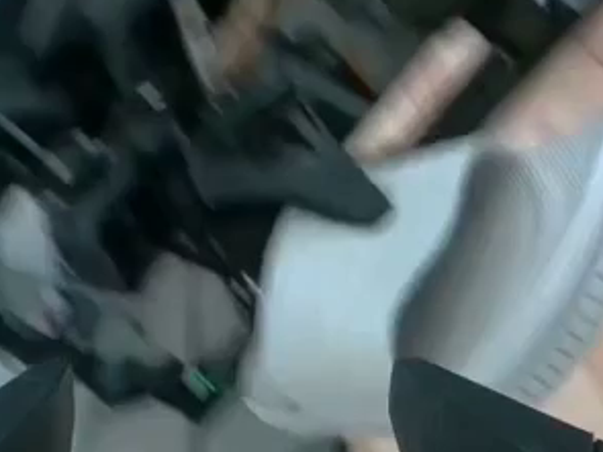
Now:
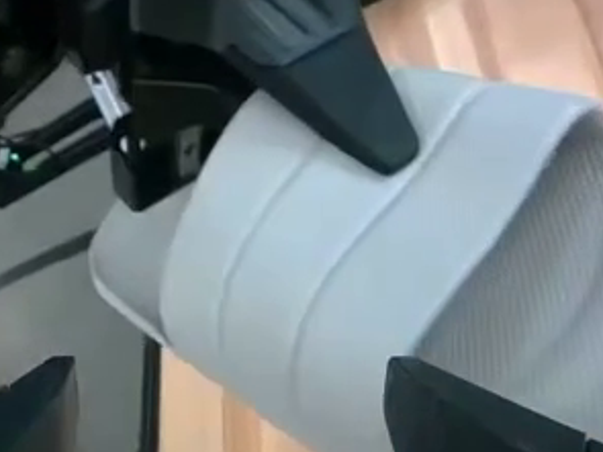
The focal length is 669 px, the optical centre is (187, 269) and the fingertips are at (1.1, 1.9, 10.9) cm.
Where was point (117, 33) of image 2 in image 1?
[205, 212]
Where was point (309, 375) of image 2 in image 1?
[337, 359]
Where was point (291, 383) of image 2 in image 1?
[333, 369]
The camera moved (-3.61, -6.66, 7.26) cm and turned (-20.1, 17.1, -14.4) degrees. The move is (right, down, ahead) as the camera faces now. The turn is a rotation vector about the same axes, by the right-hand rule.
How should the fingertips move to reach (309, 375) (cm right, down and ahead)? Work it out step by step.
Same point in image 1: (337, 359)
Lens distortion: small
Without the rotation = (337, 359) rotated by (20.1, -17.1, 14.4) degrees = (138, 132)
Parallax in y = 132 - 375 = -243 px
Pixels from centre = 132 - 269 = -137 px
Depth = (focal length × move down - pixels from centre × move ahead) / parallax = (669 × (-6.66) - (-137) × 7.26) / (-243) = (-4455.54 - (-994.62)) / (-243) = -3460.92 / (-243) = 14.2 cm
Right of the camera = (x - centre x) × depth / focal length = (309 - 187) × 14.2 / 669 = 2.6 cm
Down from the camera = (y - centre y) × depth / focal length = (375 - 269) × 14.2 / 669 = 2.2 cm
From the fingertips = (right, down, depth) - fingertips = (2.6, 2.2, 14.2) - (1.1, 1.9, 10.9) = (1.5, 0.3, 3.3) cm
Between the fingers? no
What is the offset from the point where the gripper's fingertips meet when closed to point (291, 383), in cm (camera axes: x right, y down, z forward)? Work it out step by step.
Same point in image 1: (333, 369)
Lens distortion: small
Without the rotation = (333, 369) rotated by (20.1, -17.1, 14.4) degrees = (132, 140)
Parallax in y = 140 - 383 = -243 px
Pixels from centre = 140 - 269 = -129 px
Depth = (focal length × move down - pixels from centre × move ahead) / parallax = (669 × (-6.66) - (-129) × 7.26) / (-243) = (-4455.54 - (-936.54)) / (-243) = -3519 / (-243) = 14.5 cm
Right of the camera = (x - centre x) × depth / focal length = (291 - 187) × 14.5 / 669 = 2.3 cm
Down from the camera = (y - centre y) × depth / focal length = (383 - 269) × 14.5 / 669 = 2.5 cm
From the fingertips = (right, down, depth) - fingertips = (2.3, 2.5, 14.5) - (1.1, 1.9, 10.9) = (1.2, 0.6, 3.6) cm
Between the fingers? no
